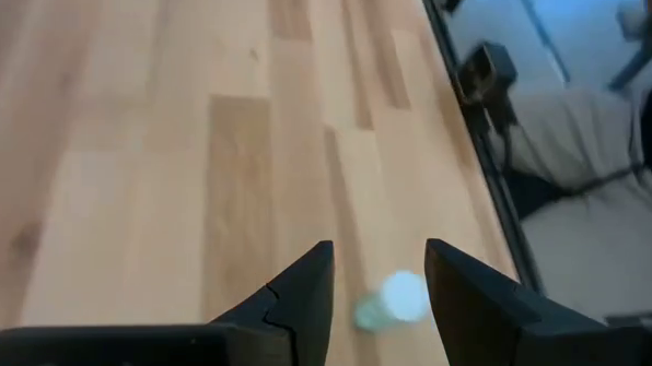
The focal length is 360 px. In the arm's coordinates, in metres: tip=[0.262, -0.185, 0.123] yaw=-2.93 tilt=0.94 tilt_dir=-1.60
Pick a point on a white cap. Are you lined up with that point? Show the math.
White cap: pixel (403, 291)
Where the gripper would land if it went straight down: (300, 331)
Offset right in the picture ≈ 0.040 m
Offset up in the picture ≈ 0.011 m
Picture right, in the arm's axes = (cos(yaw), sin(yaw)) = (cos(-2.93), sin(-2.93)) = (-0.978, -0.210)
Picture up, in the arm's axes = (-sin(yaw), cos(yaw)) = (0.210, -0.978)
Move = offset right × picture right + offset up × picture up = 0.040 × (-0.978, -0.210) + 0.011 × (0.210, -0.978) = (-0.037, -0.019) m
Target = tip + move = (0.262, -0.185) + (-0.037, -0.019) = (0.225, -0.204) m
Length of the move = √((-0.037)² + (-0.019)²) = 0.042 m
Lined up (within 0.02 m)? 0.042 ≥ 0.02, so no
